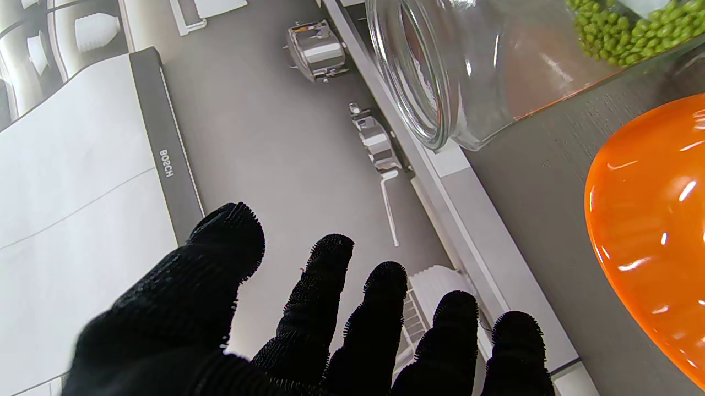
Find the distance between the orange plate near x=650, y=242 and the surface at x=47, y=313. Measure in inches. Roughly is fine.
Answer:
Around 28 inches
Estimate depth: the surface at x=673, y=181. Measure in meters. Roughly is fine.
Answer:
Around 0.15 meters
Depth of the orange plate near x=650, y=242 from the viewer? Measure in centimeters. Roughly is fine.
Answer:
Around 17 centimeters
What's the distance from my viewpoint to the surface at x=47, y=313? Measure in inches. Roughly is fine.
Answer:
Around 18 inches
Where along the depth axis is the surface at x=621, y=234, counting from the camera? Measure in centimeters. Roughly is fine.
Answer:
Around 17 centimeters
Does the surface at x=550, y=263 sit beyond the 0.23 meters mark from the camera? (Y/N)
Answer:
Y
